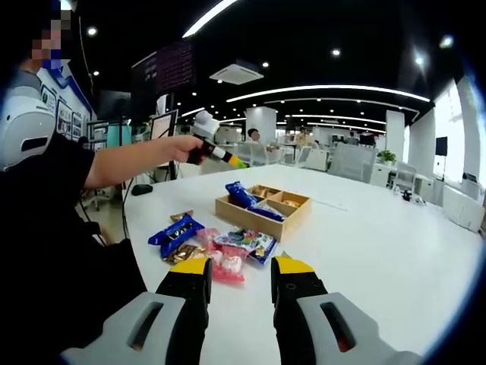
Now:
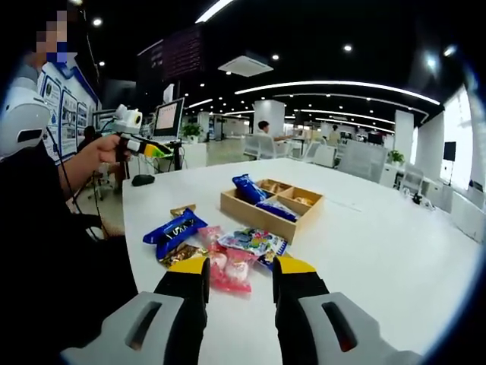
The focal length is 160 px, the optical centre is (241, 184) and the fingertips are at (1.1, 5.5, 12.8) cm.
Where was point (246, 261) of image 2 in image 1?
[239, 255]
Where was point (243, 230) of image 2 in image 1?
[236, 230]
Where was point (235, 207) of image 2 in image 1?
[228, 212]
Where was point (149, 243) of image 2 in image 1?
[153, 245]
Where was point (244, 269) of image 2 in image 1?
[237, 262]
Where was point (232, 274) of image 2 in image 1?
[227, 266]
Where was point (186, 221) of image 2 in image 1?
[185, 224]
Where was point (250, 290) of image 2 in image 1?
[243, 279]
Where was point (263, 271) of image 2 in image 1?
[254, 265]
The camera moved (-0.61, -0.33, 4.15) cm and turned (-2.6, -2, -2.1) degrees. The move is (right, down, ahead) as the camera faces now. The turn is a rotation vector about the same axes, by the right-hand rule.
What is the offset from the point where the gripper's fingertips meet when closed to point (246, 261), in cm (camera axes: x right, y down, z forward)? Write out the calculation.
Match in image 1: (239, 255)
Lens distortion: small
Corrected for the turn = (239, 255) rotated by (2.6, 2, 2.1) degrees = (242, 246)
Parallax in y = 246 - 261 = -15 px
Pixels from centre = 246 - 184 = 62 px
Depth = (focal length * move down - pixels from centre * move ahead) / parallax = (160 * (-0.33) - 62 * 4.15) / (-15) = (-52.8 - 257.3) / (-15) = -310.1 / (-15) = 20.7 cm
Right of the camera: about 0.6 cm
Down from the camera: about 10.7 cm
From the fingertips = (right, down, depth) - fingertips = (0.6, 10.7, 20.7) - (1.1, 5.5, 12.8) = (-0.5, 5.2, 7.9) cm
Between the fingers? no
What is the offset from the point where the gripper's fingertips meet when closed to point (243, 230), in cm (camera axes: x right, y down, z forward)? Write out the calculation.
Match in image 1: (236, 230)
Lens distortion: small
Corrected for the turn = (236, 230) rotated by (2.6, 2, 2.1) degrees = (240, 222)
Parallax in y = 222 - 230 = -8 px, too small to triangulate
Depth by eye: about 29.9 cm
Right of the camera = (x - centre x) * depth / focal length = (243 - 241) * 29.9 / 160 = 0.4 cm
Down from the camera = (y - centre y) * depth / focal length = (230 - 184) * 29.9 / 160 = 8.6 cm
From the fingertips = (right, down, depth) - fingertips = (0.4, 8.6, 29.9) - (1.1, 5.5, 12.8) = (-0.7, 3.1, 17.1) cm
Between the fingers? no
